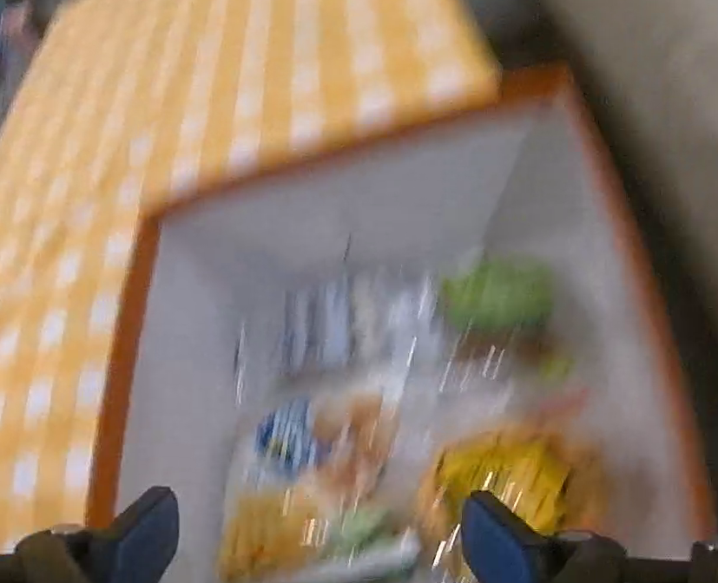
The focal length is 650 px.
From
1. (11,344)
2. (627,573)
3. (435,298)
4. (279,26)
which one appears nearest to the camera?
(627,573)

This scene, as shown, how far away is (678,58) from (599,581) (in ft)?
1.769

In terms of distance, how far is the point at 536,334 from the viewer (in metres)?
0.312

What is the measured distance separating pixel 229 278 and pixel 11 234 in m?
0.358

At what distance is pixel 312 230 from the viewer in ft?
1.194

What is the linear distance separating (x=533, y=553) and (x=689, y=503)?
10.6 centimetres

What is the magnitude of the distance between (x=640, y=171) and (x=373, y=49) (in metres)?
0.335

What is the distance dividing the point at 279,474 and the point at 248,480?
0.018m

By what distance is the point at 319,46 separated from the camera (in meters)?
0.575

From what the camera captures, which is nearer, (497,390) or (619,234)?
(619,234)

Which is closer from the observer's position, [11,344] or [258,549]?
[258,549]

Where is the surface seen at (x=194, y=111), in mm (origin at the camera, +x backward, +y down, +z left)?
(-588, -172, 154)

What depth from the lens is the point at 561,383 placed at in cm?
29.3

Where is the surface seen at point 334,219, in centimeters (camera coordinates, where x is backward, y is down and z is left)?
(-35.6, -4.0, 1.3)

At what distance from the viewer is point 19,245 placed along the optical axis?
1.914 ft

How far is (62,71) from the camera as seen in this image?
2.636 ft

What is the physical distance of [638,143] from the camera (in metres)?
0.622

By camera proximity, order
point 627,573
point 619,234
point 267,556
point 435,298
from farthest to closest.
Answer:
point 435,298 → point 267,556 → point 619,234 → point 627,573

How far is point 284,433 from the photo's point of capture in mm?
323

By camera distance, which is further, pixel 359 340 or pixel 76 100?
pixel 76 100

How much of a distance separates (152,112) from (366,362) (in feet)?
1.337

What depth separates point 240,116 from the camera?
55.2cm

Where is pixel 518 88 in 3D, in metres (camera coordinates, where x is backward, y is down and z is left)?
(-0.289, -0.096, -0.075)
